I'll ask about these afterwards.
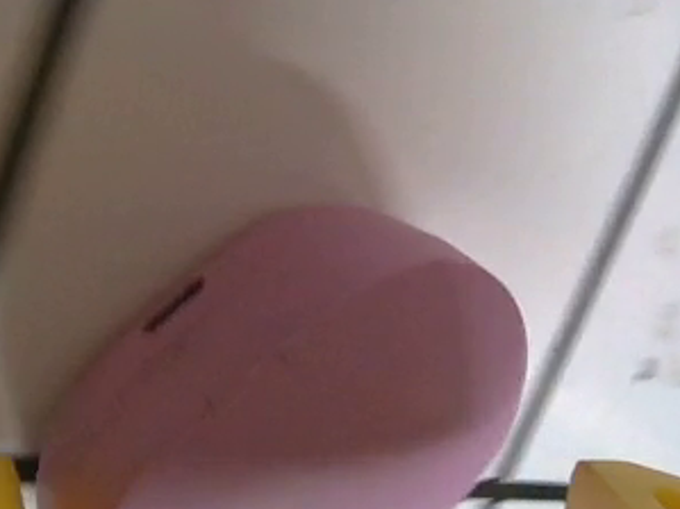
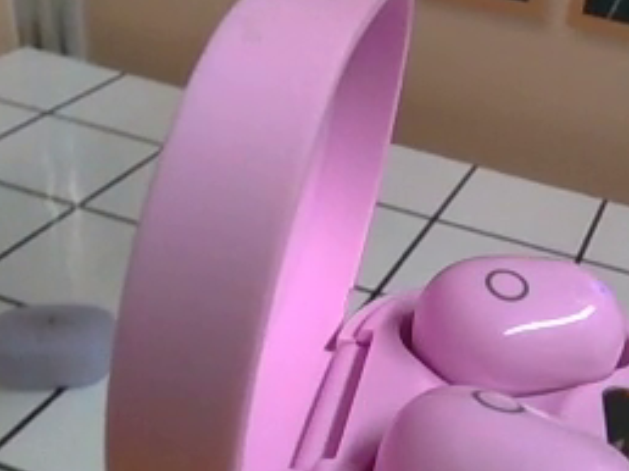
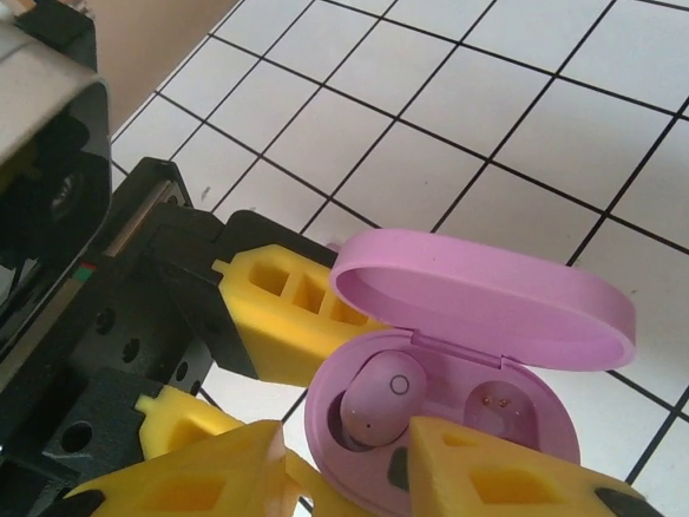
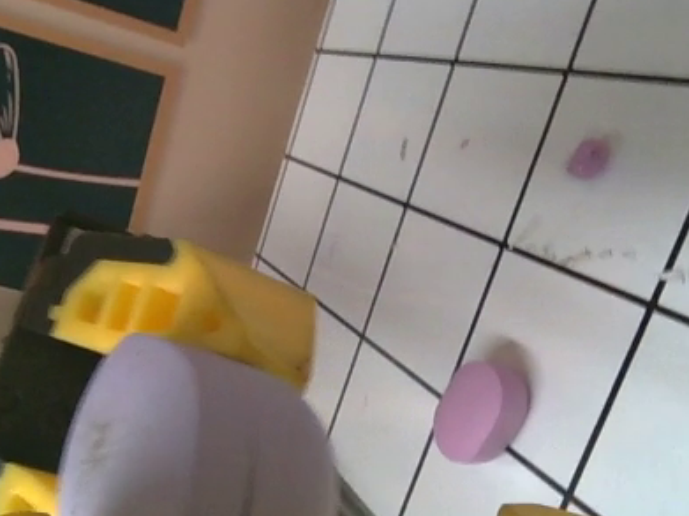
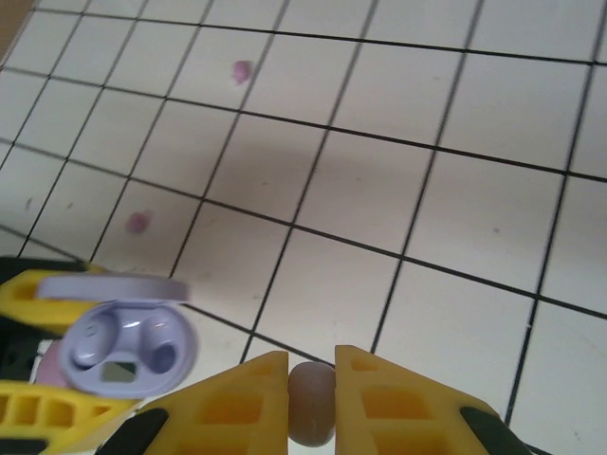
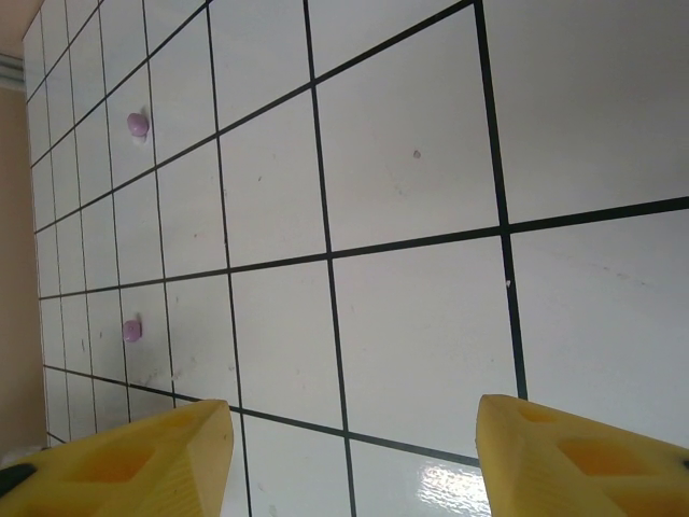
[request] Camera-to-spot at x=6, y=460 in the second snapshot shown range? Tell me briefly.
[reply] About 44.2 cm from the camera.
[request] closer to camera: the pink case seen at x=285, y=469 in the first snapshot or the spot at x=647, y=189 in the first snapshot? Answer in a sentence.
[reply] The pink case seen at x=285, y=469 in the first snapshot is closer.
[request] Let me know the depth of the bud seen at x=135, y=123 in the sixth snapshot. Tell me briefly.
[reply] Looks like 37.5 cm.
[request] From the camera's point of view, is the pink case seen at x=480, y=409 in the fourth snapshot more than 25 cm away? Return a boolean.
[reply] true
